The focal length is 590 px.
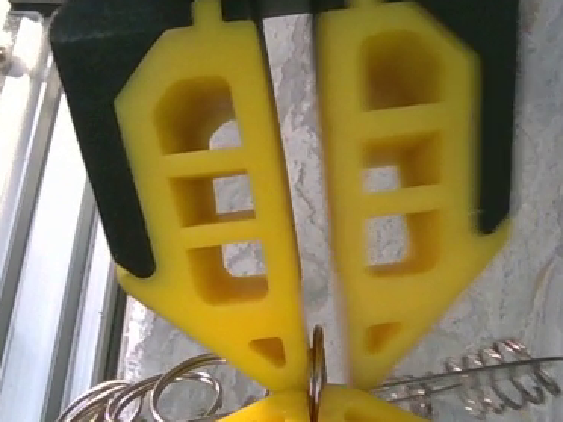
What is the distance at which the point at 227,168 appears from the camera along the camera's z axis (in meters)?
0.081

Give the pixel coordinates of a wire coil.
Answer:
(486, 377)

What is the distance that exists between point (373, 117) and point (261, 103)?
1.5 centimetres

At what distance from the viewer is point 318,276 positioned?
10.27 inches

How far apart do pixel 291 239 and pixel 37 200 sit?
22.9 cm

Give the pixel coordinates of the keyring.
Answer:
[315, 351]

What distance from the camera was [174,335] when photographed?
25.6 centimetres

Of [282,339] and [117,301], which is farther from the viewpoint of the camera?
[117,301]

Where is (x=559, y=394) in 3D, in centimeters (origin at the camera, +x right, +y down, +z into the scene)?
(11.4, 7.5, 23.8)

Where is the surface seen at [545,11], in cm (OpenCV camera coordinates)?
(14.0, -10.6, 30.3)

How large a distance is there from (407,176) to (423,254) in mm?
12

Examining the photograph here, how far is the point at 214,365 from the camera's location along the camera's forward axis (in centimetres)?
24.2

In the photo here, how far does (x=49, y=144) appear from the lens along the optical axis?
0.292m

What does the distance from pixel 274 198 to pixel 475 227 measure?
2.9 cm

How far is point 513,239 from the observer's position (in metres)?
0.262

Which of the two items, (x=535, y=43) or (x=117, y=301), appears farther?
(x=535, y=43)

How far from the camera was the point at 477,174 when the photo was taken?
0.081 m

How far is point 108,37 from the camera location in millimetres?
75

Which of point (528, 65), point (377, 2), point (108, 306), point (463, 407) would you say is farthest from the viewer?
point (528, 65)
